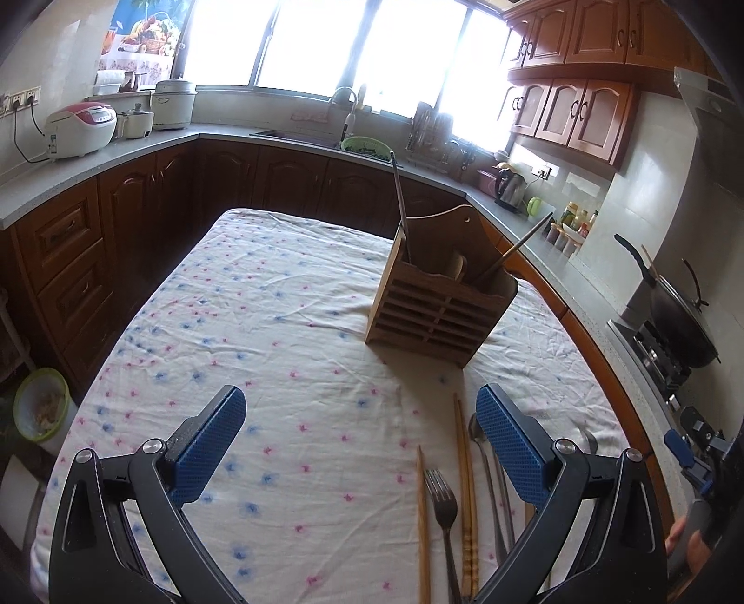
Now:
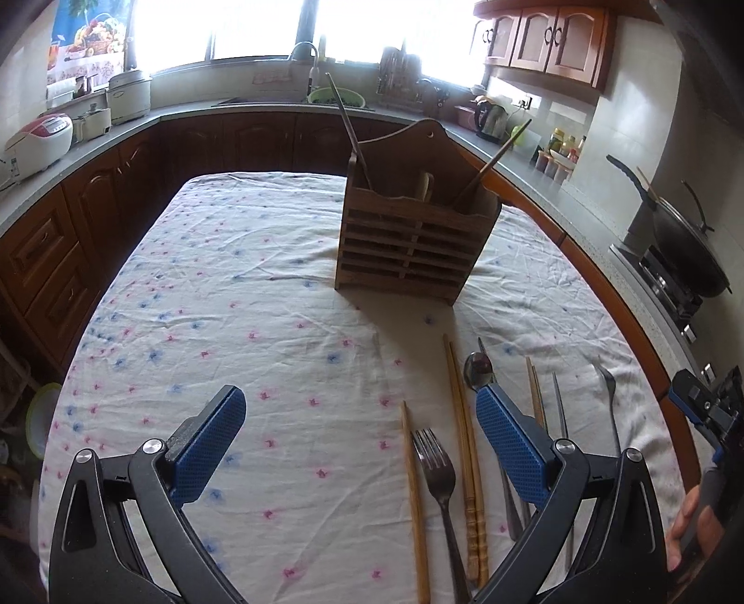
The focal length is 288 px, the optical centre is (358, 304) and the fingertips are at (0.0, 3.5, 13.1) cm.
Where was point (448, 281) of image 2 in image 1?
[462, 348]
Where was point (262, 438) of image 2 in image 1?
[298, 464]
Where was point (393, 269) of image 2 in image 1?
[419, 333]
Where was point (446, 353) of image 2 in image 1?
[455, 409]
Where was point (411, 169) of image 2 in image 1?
[447, 249]
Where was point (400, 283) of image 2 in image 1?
[422, 345]
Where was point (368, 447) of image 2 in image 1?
[387, 479]
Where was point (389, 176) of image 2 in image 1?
[428, 253]
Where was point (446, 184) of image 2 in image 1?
[473, 265]
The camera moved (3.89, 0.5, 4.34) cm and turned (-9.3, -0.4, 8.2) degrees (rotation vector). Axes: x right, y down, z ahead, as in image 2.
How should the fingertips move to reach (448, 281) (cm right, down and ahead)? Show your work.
Same point in image 1: (462, 348)
Lens distortion: too large to triangulate
Estimated depth ≈ 30.2 cm
Right of the camera ≈ 9.8 cm
Down from the camera ≈ -2.5 cm
Offset = (right, down, depth) - fingertips = (9.8, -2.5, 30.2) - (0.0, 3.5, 13.1) = (9.8, -6.0, 17.1) cm
Is that point where the fingertips would close? no
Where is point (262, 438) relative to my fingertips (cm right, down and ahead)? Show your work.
Same point in image 1: (298, 464)
Lens distortion: too large to triangulate
Estimated depth ≈ 18.5 cm
Right of the camera ≈ -7.0 cm
Down from the camera ≈ 9.8 cm
Offset = (right, down, depth) - fingertips = (-7.0, 9.8, 18.5) - (0.0, 3.5, 13.1) = (-7.0, 6.3, 5.4) cm
Is that point where the fingertips would close? no
